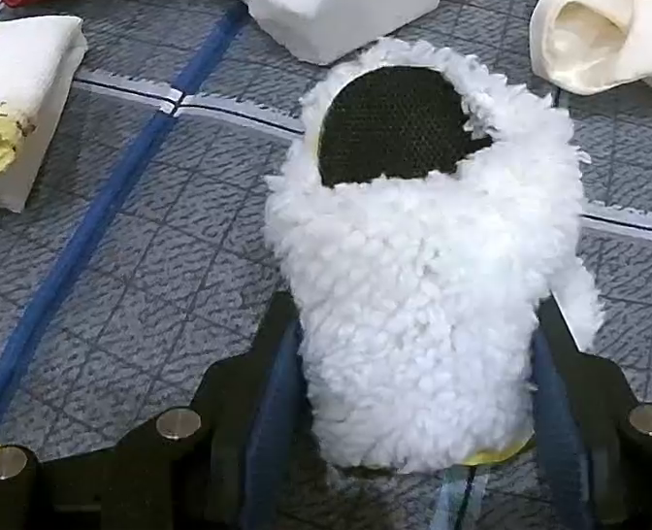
<question>How far into the scene is the surface at (112,210), counting from the camera, in metres? Answer in a sentence.</question>
<answer>It's about 0.147m away.</answer>
<question>Depth of the surface at (454,373) from the viewer, in metres? Answer in a sentence.</question>
<answer>The depth is 0.098m.</answer>
<question>Is the surface at (268,47) nearer to the point the photo was taken from than the surface at (350,299)?</question>
<answer>no</answer>
